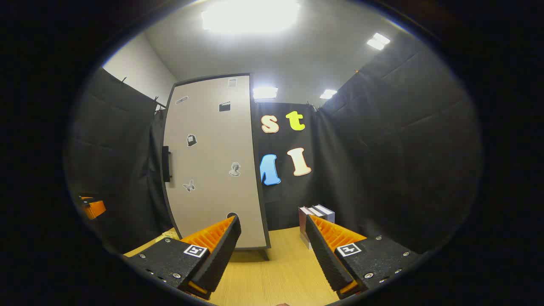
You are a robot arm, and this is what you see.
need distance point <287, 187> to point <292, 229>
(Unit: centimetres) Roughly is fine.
58 cm
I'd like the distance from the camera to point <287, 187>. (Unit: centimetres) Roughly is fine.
125 cm
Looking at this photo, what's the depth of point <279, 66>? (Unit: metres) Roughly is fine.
2.17 m
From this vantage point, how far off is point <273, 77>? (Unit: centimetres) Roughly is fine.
253 cm
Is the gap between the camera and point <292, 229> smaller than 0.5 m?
No
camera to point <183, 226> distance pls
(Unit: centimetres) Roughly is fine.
39 cm
